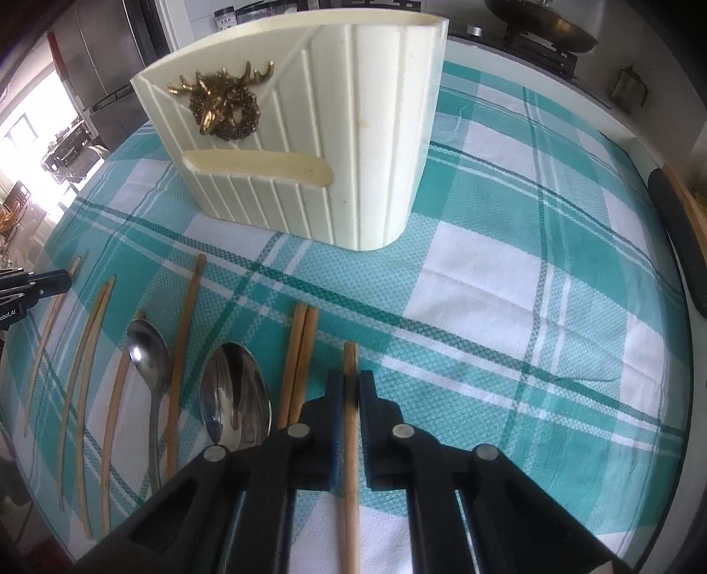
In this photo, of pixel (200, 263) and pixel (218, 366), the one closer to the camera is pixel (218, 366).
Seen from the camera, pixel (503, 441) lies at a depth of 114 millimetres.
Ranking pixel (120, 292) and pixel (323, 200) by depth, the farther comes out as pixel (120, 292).
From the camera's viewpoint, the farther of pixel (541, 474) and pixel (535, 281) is pixel (535, 281).
